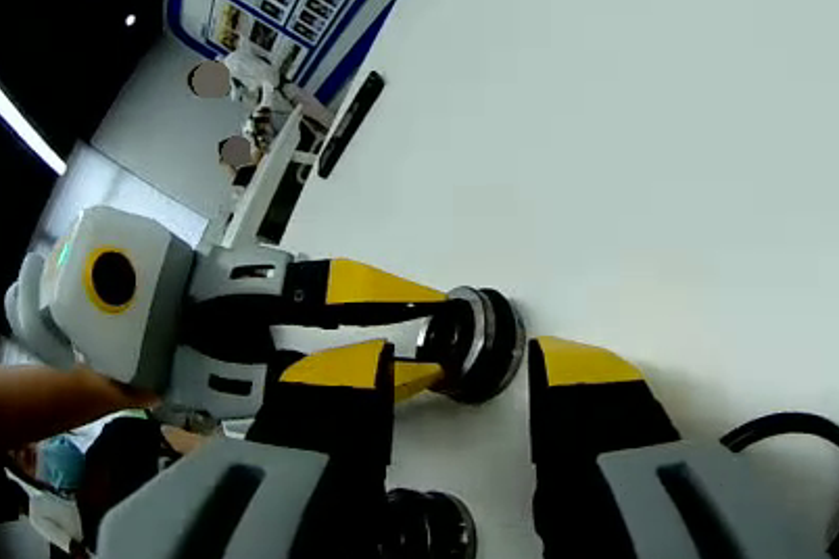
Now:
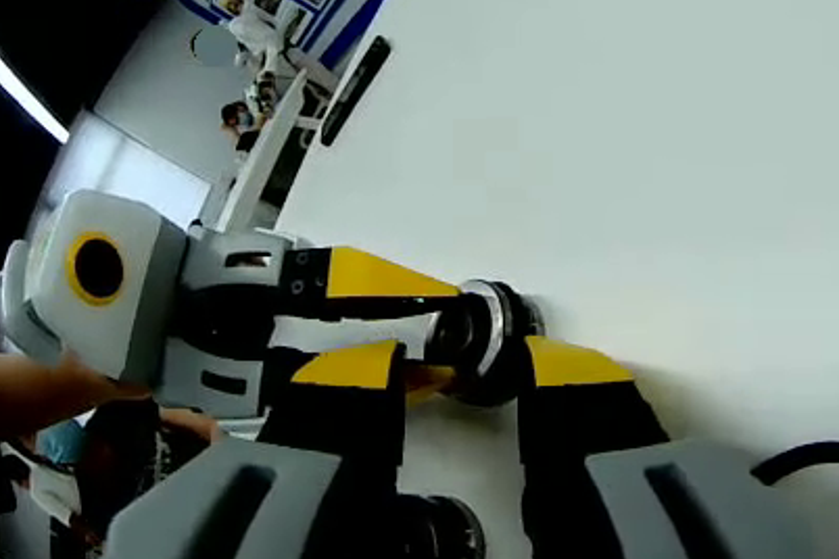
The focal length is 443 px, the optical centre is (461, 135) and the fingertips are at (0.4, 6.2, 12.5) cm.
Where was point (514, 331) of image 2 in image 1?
[497, 331]
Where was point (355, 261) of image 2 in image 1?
[353, 271]
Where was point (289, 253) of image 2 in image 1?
[290, 265]
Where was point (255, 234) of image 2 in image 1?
[258, 249]
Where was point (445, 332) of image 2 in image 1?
[434, 335]
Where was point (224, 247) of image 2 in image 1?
[229, 261]
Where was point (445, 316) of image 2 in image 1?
[435, 320]
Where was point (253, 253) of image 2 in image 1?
[257, 266]
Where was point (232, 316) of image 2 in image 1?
[237, 323]
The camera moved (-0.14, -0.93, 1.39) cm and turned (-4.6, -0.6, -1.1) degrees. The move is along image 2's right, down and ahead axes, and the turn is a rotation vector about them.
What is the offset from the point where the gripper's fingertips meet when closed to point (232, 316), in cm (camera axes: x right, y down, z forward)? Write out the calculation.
In image 1: (237, 323)
Lens distortion: large, but it mostly cancels out here
With the camera's turn undone = (237, 323) rotated by (4.6, 0.6, 1.1) degrees = (246, 277)
Shift in y = 277 − 316 = -39 px
Pixels from centre = 277 − 135 = 142 px
Depth = (focal length × move down − pixels from centre × move ahead) / shift = (443 × (-0.93) − 142 × 1.39) / (-39) = (-411.99 − 197.38) / (-39) = -609.37 / (-39) = 15.6 cm
Right of the camera ≈ -9.5 cm
Down from the camera ≈ 7.5 cm
Offset = (right, down, depth) − fingertips = (-9.5, 7.5, 15.6) − (0.4, 6.2, 12.5) = (-9.9, 1.3, 3.1) cm
Between the fingers? no
